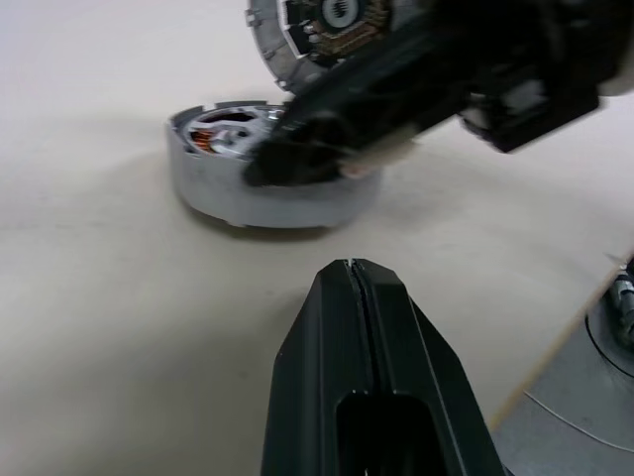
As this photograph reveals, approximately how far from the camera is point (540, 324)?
0.438ft

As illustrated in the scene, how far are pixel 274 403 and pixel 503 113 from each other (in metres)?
0.104

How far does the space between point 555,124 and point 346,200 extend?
0.070 metres

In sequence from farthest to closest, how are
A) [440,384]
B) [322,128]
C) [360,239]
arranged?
[360,239], [322,128], [440,384]

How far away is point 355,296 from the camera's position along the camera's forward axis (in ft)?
0.243

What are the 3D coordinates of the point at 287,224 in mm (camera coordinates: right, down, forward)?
(-10, -6, 138)

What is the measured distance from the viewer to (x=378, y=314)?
0.223 feet

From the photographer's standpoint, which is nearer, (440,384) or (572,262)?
(440,384)

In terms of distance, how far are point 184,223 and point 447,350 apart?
0.360 feet

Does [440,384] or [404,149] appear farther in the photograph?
[404,149]

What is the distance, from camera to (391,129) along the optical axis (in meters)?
0.110

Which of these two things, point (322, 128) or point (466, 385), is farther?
point (322, 128)

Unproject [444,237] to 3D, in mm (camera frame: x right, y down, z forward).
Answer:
(54, -1, 162)

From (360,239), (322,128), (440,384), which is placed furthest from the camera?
(360,239)

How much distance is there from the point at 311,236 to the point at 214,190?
1.57 inches

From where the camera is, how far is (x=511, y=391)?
0.111 meters

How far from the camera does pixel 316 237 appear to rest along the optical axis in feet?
0.492

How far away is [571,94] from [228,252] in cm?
11.7

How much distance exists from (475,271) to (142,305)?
0.386ft

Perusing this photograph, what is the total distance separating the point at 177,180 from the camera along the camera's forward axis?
14.9cm

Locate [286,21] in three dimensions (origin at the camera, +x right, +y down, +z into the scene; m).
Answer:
(-0.011, -0.082, 0.144)

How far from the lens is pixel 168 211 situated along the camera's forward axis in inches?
5.95

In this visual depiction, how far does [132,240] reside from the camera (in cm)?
13.7
